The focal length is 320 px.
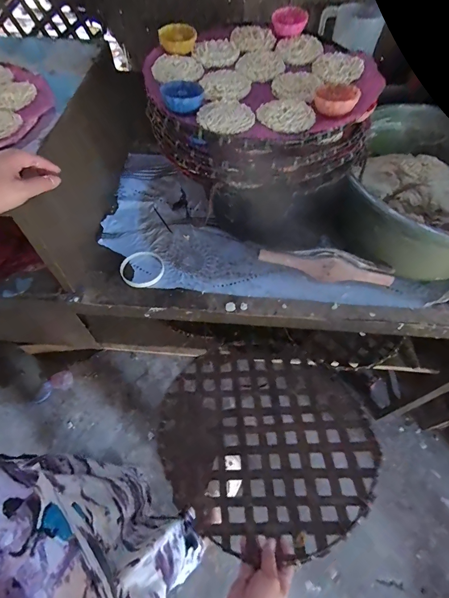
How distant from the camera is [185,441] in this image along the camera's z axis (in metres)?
0.599

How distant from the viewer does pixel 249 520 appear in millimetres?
511

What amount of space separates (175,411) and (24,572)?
411 mm

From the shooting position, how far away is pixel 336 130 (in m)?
0.444

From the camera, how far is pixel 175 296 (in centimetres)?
64.3

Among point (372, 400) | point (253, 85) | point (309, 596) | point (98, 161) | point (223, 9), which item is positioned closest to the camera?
point (253, 85)

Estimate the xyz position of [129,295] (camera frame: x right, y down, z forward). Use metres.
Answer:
(-0.190, -0.007, 0.641)

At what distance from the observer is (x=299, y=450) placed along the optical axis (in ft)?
1.879

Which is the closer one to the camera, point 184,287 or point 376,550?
point 184,287

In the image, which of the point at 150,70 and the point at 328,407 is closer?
the point at 150,70

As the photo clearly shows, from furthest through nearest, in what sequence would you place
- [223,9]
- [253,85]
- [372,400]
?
[372,400], [223,9], [253,85]

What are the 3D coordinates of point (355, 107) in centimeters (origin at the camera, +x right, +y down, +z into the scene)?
(18.4, -27.0, 45.2)

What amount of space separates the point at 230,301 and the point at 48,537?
45.0cm

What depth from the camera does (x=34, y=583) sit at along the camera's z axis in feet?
0.748

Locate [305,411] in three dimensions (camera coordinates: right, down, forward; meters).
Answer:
(0.155, 0.216, 0.616)

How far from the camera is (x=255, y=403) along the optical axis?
63.3 centimetres

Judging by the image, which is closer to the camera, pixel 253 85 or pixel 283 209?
pixel 253 85

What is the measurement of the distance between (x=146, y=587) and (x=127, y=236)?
648 millimetres

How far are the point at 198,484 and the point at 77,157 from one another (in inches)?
25.35

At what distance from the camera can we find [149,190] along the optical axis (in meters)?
0.834

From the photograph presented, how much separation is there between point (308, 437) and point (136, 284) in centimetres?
44.3

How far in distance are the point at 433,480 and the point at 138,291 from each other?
121.3cm

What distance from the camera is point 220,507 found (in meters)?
0.525
